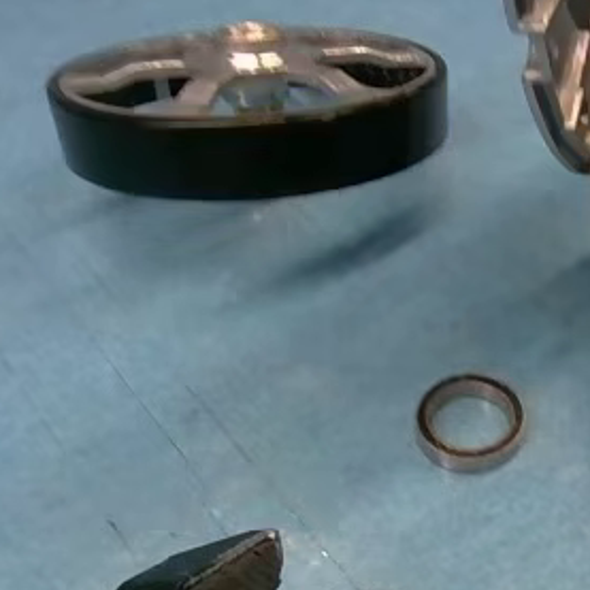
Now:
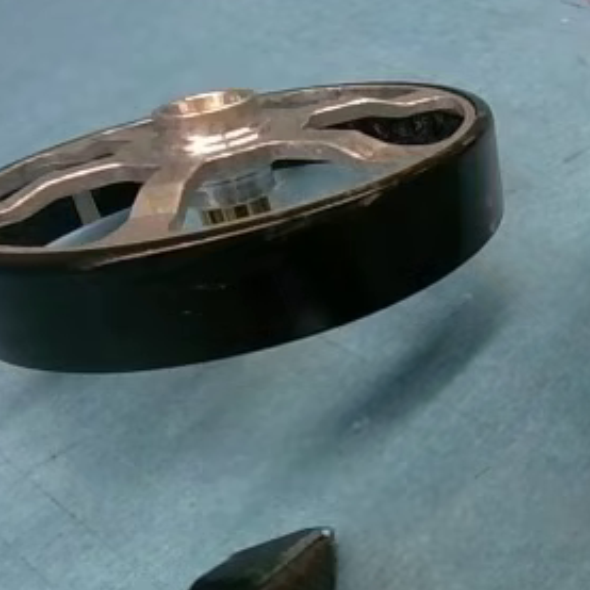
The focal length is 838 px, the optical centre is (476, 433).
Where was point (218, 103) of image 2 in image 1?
[258, 33]
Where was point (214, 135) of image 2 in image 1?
[250, 54]
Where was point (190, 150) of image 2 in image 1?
[232, 62]
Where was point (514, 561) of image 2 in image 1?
[377, 372]
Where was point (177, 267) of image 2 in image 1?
[199, 135]
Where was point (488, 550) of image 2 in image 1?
[364, 363]
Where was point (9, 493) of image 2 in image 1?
[70, 270]
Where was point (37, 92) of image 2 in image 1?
out of view
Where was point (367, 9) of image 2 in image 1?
out of view
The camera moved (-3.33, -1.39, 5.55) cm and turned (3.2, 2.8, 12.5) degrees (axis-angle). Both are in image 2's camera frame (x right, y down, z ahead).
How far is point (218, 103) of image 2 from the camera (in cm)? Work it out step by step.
Same point in image 1: (258, 33)
Lens distortion: too large to triangulate
Estimated depth ≈ 12.9 cm
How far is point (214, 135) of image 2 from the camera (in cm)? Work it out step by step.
Same point in image 1: (250, 54)
Lens distortion: small
Without the rotation = (250, 54) rotated by (-3.2, -2.8, -12.5) degrees = (139, 164)
Shift in x = 139 − 214 = -75 px
Pixels from centre = 139 − 476 = -337 px
Depth = (focal length × move right − pixels from centre × move ahead) / shift = (838 × (-3.33) − (-337) × 5.55) / (-75) = (-2790.54 − (-1870.35)) / (-75) = -920.19 / (-75) = 12.3 cm
